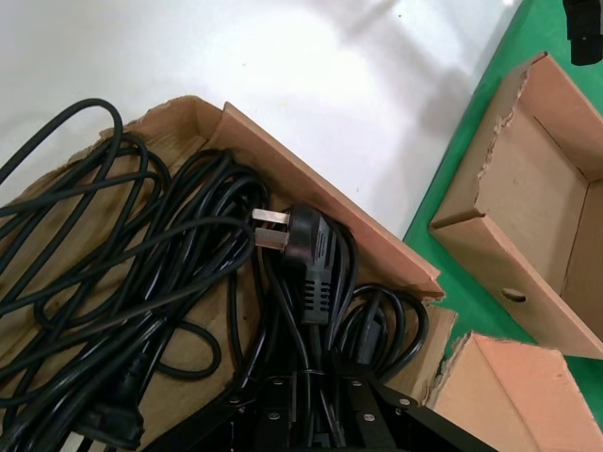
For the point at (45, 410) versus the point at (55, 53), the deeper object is the point at (55, 53).
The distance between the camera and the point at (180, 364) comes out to twenty-one centimetres.
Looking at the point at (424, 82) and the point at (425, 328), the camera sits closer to the point at (425, 328).
